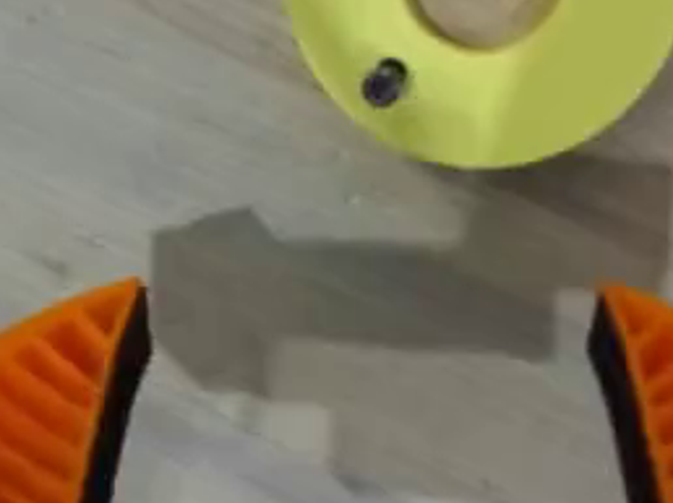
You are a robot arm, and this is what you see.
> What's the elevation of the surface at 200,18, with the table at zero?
approx. 0.0 cm
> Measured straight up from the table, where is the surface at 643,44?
approx. 1.6 cm
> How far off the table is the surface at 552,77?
approx. 1.6 cm
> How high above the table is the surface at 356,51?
approx. 1.6 cm
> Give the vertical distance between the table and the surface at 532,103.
approx. 1.6 cm
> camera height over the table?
approx. 23.7 cm
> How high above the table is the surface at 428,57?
approx. 1.5 cm
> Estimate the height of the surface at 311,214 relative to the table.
approx. 0.0 cm
